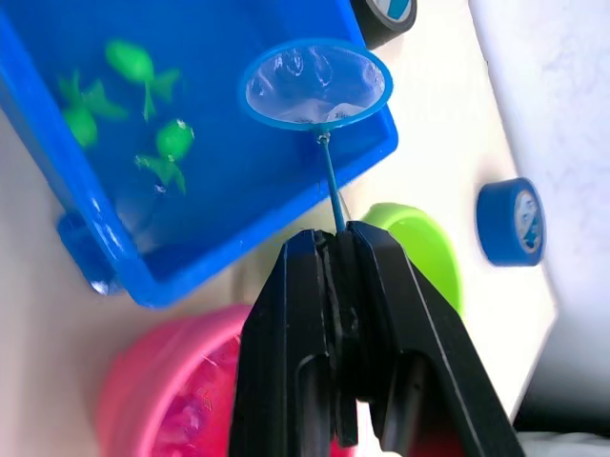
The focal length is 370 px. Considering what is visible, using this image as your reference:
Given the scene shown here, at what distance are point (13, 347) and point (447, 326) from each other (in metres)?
0.195

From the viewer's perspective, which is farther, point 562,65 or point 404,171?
point 562,65

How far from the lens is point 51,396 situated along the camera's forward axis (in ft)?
0.574

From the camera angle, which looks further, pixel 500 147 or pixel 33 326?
pixel 500 147

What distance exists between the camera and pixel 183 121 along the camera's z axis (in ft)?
0.724

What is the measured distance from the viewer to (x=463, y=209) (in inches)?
18.23

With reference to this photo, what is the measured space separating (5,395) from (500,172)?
58.0cm

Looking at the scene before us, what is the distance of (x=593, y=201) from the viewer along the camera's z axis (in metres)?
0.601

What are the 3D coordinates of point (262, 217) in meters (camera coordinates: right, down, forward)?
(-0.023, -0.004, 0.196)

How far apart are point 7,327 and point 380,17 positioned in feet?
1.120

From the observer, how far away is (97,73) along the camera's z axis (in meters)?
0.195

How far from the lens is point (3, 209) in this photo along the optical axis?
0.555 feet

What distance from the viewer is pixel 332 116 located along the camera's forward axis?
19.5 cm

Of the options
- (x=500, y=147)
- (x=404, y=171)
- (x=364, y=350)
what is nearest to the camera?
(x=364, y=350)

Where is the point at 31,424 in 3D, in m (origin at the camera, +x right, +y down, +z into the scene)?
(-0.127, 0.092, 0.170)

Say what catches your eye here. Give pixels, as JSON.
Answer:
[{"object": "net", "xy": [315, 88]}]

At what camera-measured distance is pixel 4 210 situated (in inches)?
6.67

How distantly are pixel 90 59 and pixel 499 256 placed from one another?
48.7 cm
